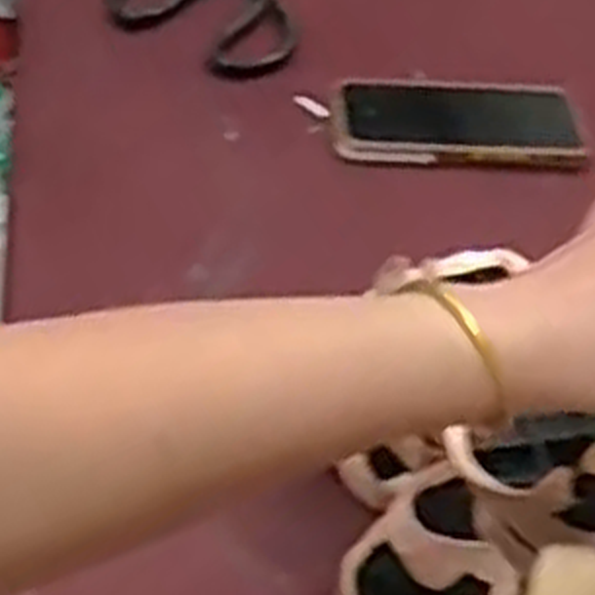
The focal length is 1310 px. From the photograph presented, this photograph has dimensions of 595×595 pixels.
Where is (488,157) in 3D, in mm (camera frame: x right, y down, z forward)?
(124, -90, 851)

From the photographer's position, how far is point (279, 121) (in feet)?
2.876

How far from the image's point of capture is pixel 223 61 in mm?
919

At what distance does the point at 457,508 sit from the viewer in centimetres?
59.7

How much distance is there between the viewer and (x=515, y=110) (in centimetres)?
88.1

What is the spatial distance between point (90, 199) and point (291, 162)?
0.131 m

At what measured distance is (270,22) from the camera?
0.952 metres

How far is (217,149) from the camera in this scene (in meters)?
0.857

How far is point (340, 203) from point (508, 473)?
0.343 m

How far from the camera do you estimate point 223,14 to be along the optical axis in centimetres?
95.3

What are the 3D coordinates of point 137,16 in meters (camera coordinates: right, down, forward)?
(-0.113, -0.197, 0.938)

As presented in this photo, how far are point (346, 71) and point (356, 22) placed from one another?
6.4 centimetres

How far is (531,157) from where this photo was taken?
33.63 inches

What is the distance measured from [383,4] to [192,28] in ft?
0.479

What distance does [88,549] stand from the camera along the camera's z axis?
0.350 meters

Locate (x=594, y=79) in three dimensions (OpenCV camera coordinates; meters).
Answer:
(0.208, -0.153, 0.926)

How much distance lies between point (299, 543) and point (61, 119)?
359 mm
